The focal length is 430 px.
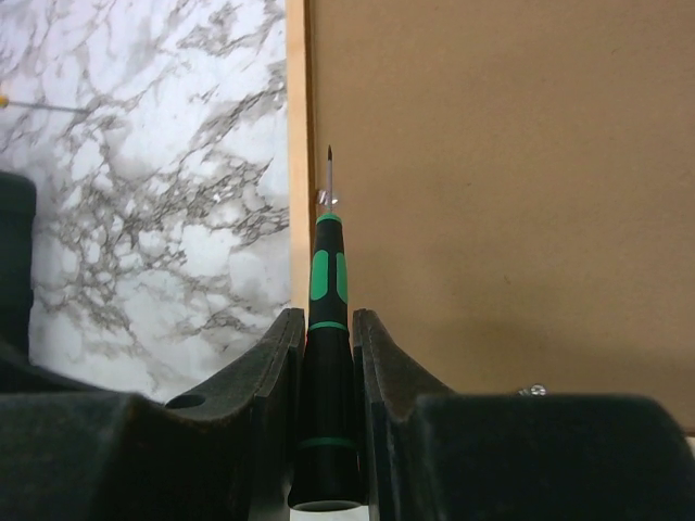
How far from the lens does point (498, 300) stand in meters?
0.202

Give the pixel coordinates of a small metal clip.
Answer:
[324,198]

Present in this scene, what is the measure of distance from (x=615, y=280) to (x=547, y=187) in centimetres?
5.0

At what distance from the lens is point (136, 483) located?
1.22 inches

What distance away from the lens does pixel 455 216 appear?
8.51 inches

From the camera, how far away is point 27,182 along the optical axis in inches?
18.54

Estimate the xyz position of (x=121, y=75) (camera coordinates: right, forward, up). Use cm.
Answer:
(-22.1, 40.7, 18.1)

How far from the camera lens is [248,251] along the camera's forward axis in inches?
11.95

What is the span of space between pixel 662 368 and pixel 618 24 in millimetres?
149

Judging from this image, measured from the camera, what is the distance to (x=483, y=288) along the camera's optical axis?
0.676 ft

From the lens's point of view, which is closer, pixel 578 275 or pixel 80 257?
pixel 578 275

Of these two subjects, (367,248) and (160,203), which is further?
(160,203)

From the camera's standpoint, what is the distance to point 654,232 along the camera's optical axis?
173 mm

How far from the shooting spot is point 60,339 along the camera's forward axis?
0.427m

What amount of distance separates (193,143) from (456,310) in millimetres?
253

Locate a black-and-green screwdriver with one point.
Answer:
(327, 282)

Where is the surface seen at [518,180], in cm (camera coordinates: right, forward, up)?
(8.0, 20.2, 3.9)

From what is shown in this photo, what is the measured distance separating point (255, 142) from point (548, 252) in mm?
212

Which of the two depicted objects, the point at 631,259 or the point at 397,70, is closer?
the point at 631,259
